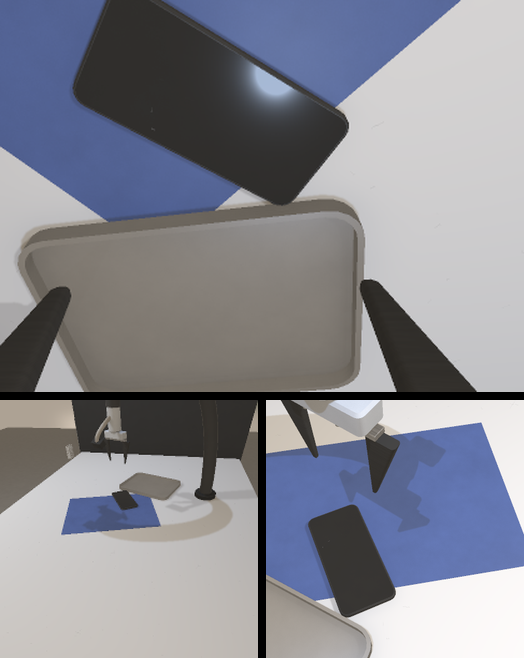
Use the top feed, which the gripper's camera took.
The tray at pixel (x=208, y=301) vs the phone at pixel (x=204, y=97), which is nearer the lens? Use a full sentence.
Of the tray at pixel (x=208, y=301) and the phone at pixel (x=204, y=97), the one in front from the camera's view is the phone.
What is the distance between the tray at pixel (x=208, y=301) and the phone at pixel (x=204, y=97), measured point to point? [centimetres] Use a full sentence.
Between the tray at pixel (x=208, y=301) and the phone at pixel (x=204, y=97), the distance is 17.6 centimetres.
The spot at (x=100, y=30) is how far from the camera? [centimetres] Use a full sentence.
The spot at (x=100, y=30) appears at a camera distance of 22.8 centimetres.
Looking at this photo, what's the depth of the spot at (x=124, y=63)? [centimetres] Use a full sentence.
Measured from the camera, the spot at (x=124, y=63) is 23.8 centimetres away.
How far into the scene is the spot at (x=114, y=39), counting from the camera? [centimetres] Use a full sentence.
From the viewpoint of this photo, the spot at (x=114, y=39) is 23.1 centimetres away.
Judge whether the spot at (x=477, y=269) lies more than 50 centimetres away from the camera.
No.
